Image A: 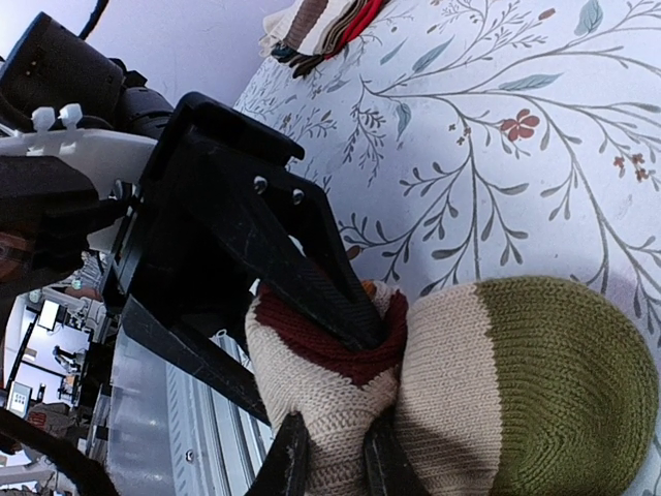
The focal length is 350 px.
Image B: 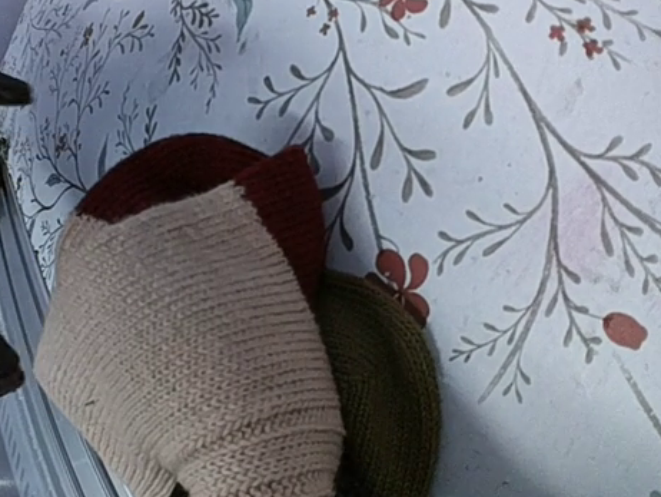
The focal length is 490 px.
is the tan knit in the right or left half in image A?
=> Right
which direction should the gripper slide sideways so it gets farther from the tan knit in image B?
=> Right
